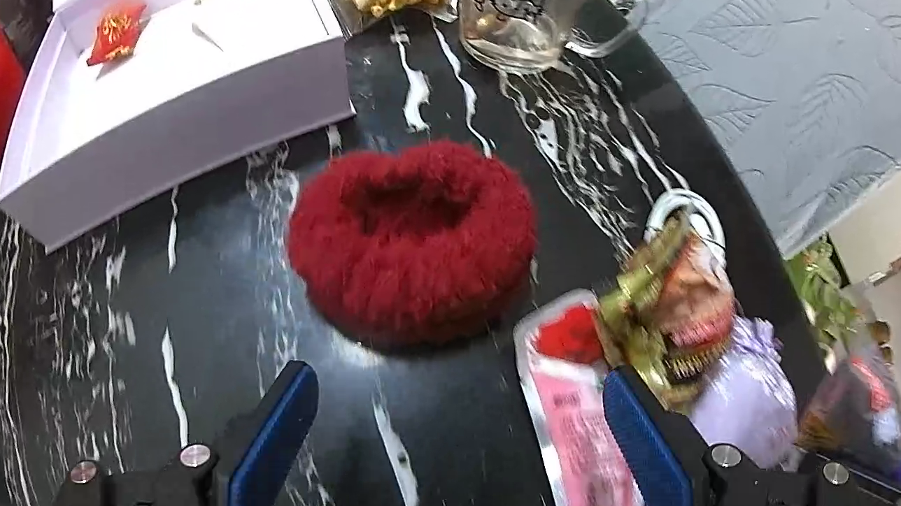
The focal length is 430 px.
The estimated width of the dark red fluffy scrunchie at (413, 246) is 0.095 meters.
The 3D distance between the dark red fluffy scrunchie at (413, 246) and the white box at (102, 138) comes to 0.168 meters.
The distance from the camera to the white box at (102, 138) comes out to 0.154 meters.
